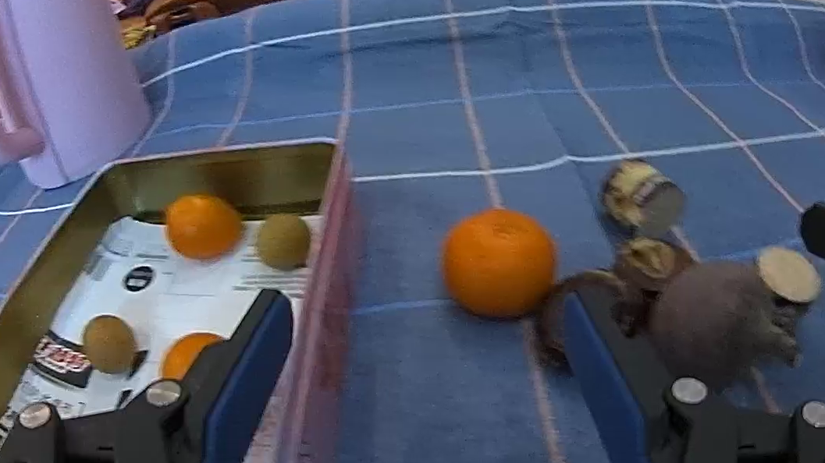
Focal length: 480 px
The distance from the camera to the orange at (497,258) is 17.3 centimetres.
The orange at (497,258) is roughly 4.4 centimetres across.
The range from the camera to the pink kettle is 26.8 centimetres.
